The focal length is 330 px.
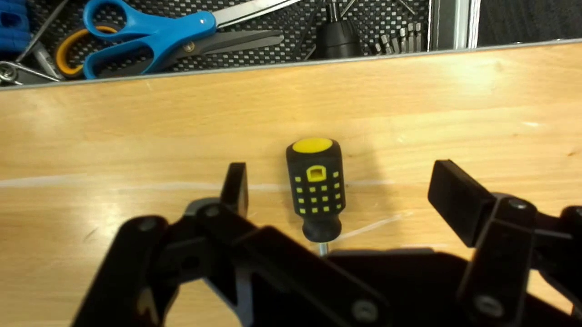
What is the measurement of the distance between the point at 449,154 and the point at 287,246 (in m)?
0.215

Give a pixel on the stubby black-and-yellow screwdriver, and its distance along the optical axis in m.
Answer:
(316, 191), 0.242 m

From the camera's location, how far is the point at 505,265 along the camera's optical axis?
7.9 centimetres

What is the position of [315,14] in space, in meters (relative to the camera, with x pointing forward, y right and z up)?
(0.340, 0.023, 0.154)

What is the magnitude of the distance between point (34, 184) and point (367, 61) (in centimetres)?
28.6

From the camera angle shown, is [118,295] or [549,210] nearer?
[118,295]

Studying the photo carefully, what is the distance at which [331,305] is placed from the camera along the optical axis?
0.225 feet

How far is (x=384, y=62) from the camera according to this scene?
0.795 ft

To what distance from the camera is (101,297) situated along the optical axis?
0.248 feet

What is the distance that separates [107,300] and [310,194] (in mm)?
177

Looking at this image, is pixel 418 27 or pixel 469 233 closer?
pixel 469 233

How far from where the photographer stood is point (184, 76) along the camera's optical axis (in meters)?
0.250

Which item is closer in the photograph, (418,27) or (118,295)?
(118,295)

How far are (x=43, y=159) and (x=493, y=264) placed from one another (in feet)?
1.041

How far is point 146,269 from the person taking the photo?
0.276 ft

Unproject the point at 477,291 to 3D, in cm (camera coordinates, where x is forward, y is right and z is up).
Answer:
(7.2, 4.0, -2.7)

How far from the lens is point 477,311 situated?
0.068m

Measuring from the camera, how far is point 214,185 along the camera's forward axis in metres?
0.274
